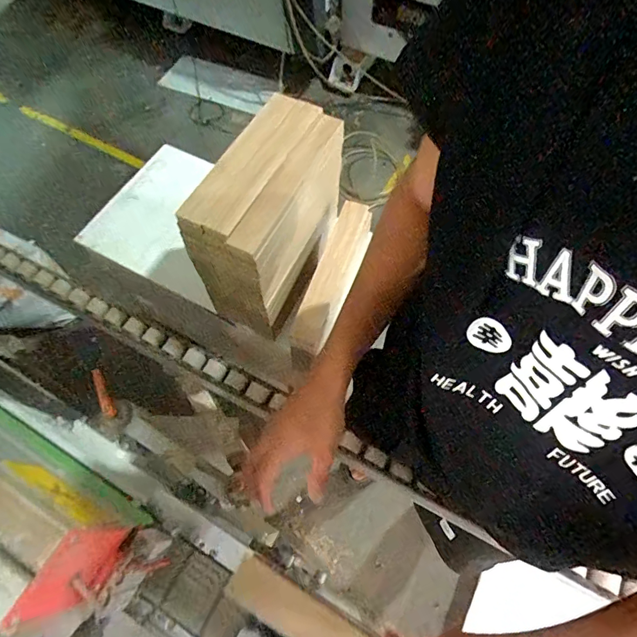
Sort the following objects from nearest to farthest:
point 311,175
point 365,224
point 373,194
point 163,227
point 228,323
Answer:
1. point 311,175
2. point 365,224
3. point 228,323
4. point 163,227
5. point 373,194

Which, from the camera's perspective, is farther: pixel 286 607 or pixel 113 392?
pixel 113 392

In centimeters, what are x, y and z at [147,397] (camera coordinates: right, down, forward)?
(-34.6, 15.9, 85.1)

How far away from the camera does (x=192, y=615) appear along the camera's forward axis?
1.765 feet

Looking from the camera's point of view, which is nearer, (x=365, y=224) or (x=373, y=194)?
(x=365, y=224)

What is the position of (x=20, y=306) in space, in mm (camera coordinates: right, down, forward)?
(-1163, -45, 1638)

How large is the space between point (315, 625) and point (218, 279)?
54.0 centimetres

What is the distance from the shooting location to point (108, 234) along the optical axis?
1096mm

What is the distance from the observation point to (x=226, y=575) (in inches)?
21.73

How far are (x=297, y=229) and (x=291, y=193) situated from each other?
0.240 ft

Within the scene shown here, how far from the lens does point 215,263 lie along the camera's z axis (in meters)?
0.71

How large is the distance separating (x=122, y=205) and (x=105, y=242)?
119 millimetres

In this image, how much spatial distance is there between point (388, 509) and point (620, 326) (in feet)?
4.36

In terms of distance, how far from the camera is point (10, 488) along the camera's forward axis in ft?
1.26

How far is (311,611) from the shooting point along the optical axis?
1.713 ft

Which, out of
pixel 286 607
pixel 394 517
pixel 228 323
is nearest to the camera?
pixel 286 607

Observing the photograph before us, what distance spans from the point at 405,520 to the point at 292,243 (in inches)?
43.22

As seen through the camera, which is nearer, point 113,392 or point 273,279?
point 273,279

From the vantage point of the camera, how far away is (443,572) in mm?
1328

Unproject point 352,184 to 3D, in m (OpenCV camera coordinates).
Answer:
(0.144, -0.563, 1.770)

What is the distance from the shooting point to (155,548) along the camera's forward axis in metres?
0.49

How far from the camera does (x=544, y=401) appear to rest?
0.33 metres

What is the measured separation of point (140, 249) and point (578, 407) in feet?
3.88
